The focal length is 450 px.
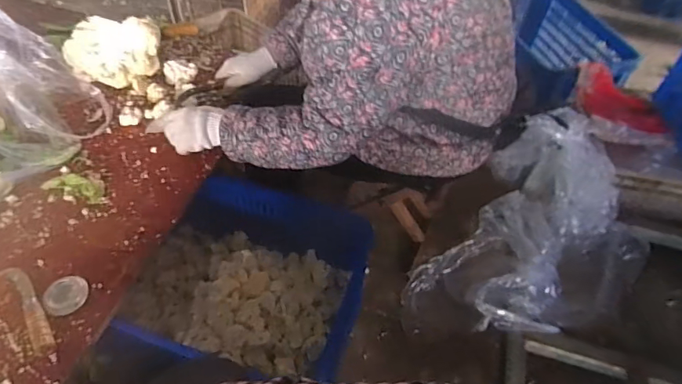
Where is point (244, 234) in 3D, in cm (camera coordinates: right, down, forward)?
(-23.9, 10.5, 111.9)

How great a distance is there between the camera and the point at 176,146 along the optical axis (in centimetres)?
88.4

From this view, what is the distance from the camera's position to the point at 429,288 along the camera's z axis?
3.713 feet

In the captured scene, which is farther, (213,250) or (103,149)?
(213,250)

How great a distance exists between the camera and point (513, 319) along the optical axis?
3.081ft

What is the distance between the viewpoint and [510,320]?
37.00 inches

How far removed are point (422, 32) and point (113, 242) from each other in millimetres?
615

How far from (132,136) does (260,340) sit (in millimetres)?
497

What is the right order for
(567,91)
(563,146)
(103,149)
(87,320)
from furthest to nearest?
(567,91) → (563,146) → (103,149) → (87,320)

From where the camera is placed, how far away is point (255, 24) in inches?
59.71

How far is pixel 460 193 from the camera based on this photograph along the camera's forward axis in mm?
1321

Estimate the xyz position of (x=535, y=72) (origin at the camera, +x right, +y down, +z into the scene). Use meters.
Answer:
(0.681, -0.418, 1.586)

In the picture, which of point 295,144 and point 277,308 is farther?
point 277,308

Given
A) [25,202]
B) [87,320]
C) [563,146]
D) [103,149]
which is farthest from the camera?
[563,146]

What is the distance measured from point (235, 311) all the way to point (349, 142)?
40.4 centimetres

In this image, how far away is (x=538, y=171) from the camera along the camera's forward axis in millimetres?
1126

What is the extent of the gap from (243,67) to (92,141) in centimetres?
34.6

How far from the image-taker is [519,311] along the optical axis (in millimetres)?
934

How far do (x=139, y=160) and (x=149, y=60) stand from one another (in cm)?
26.2

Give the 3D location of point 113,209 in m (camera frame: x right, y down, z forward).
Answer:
(-0.412, 0.032, 0.819)

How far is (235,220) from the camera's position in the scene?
1.123 meters

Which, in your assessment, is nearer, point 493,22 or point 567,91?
point 493,22

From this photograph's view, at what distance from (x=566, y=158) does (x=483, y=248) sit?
0.954 ft
